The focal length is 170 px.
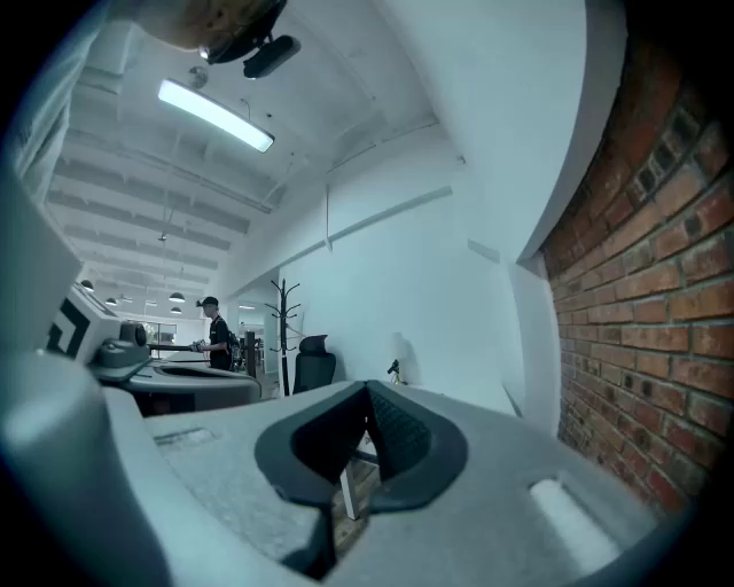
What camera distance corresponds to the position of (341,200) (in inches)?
74.36

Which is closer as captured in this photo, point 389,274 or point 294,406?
point 294,406

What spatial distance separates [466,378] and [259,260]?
348.4 cm

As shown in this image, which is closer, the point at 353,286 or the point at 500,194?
the point at 500,194

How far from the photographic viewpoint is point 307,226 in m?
2.169

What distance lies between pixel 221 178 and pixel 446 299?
142.21 inches

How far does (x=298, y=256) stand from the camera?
87.64 inches

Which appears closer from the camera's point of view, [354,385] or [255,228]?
[354,385]

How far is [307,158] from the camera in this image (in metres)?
1.928

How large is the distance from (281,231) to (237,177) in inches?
50.97

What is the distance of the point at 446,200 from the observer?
126.4 centimetres

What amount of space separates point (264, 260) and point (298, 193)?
1.310 metres

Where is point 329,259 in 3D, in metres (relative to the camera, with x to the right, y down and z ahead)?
(-0.422, -0.367, 1.889)

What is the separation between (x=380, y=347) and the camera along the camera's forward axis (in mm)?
1359

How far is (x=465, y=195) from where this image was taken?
3.362 feet

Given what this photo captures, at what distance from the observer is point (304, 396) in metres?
0.080

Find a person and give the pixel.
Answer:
[216, 334]

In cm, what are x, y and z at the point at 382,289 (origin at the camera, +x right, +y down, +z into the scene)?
(12.5, -2.6, 144.9)
